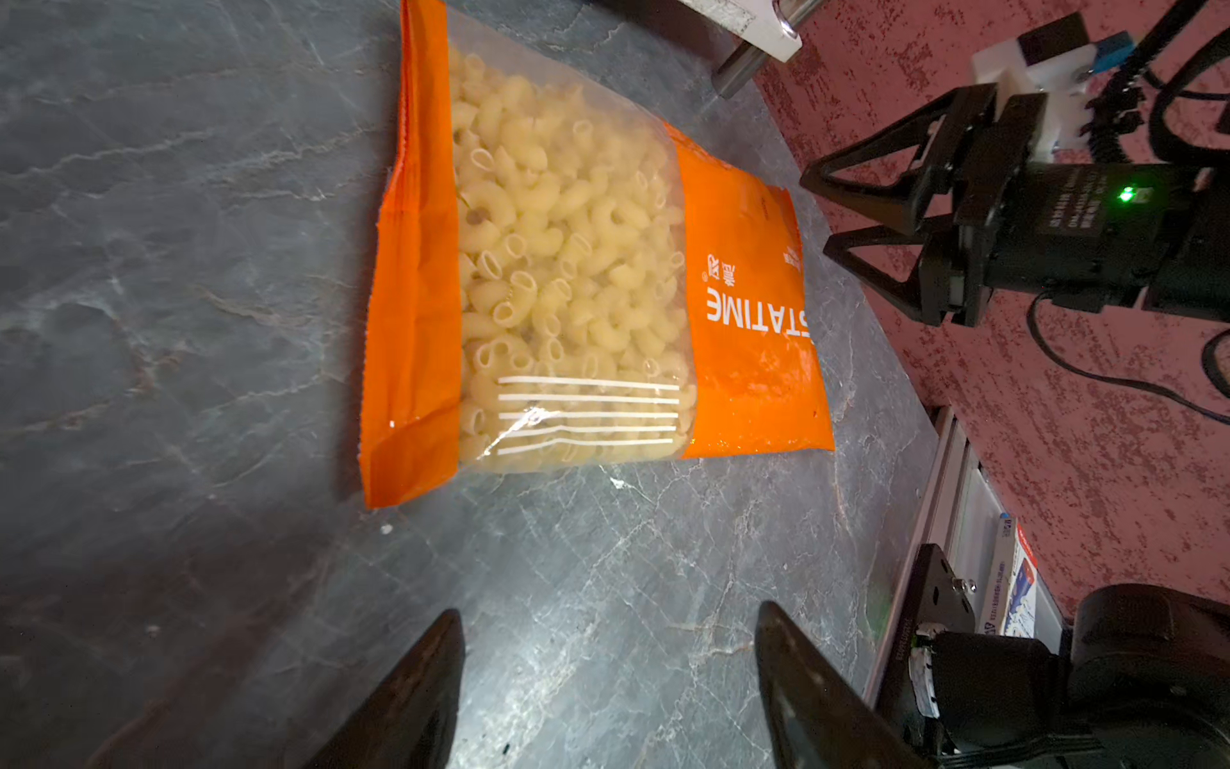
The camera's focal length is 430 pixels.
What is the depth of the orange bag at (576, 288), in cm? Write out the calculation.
Real size ~ 16.7 cm
Edge pixels: (547, 59), (598, 461)
Apparent size = sqrt((598 - 547)**2 + (461 - 59)**2) = 405 px
Distance from the camera = focal length * real size / apparent size = 430 * 16.7 / 405 = 17.7 cm
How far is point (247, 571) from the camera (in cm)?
11.8
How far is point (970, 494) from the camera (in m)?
0.447
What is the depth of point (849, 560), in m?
0.288
